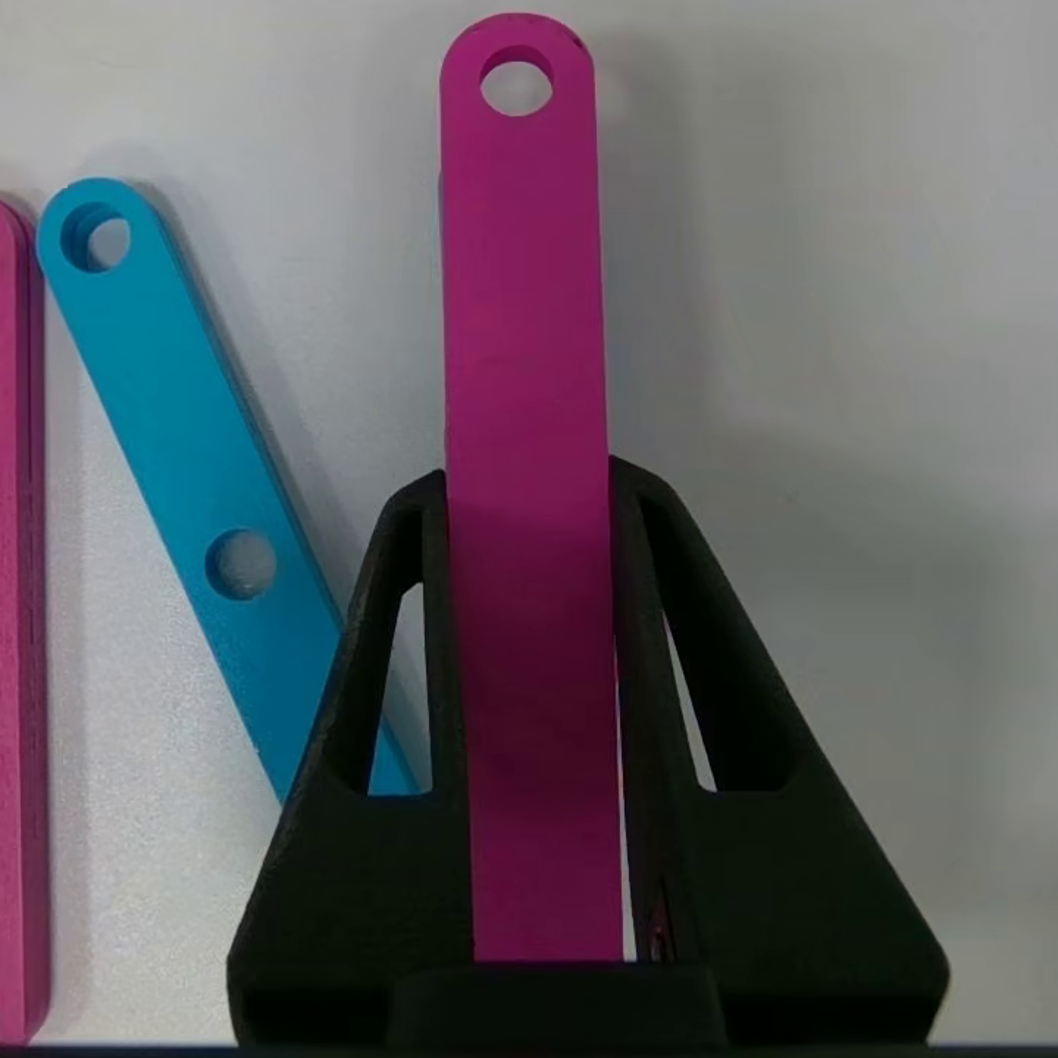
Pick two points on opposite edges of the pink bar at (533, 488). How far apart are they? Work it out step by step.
True size ≈ 2.0 cm
Edges: (447, 493), (610, 484)
Size in pixels = √((610 - 447)² + (493 - 484)²) = 163 px
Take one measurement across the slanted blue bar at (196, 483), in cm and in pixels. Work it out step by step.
True size ≈ 2.0 cm
Edges: (147, 506), (276, 449)
Size in pixels = √((276 - 147)² + (506 - 449)²) = 141 px
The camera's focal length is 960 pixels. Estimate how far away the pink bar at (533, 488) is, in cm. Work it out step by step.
Distance = focal length · true size / size in pixels = 960 · 2.0 / 163 = 11.8 cm
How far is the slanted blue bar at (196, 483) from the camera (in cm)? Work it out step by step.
Distance = focal length · true size / size in pixels = 960 · 2.0 / 141 = 13.6 cm
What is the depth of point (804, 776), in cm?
8.5
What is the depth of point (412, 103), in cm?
13.8
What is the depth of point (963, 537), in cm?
13.2
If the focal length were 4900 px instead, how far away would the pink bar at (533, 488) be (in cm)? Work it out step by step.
Distance = focal length · true size / size in pixels = 4900 · 2.0 / 163 = 60.1 cm
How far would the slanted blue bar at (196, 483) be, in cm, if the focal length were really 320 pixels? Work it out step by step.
Distance = focal length · true size / size in pixels = 320 · 2.0 / 141 = 4.5 cm
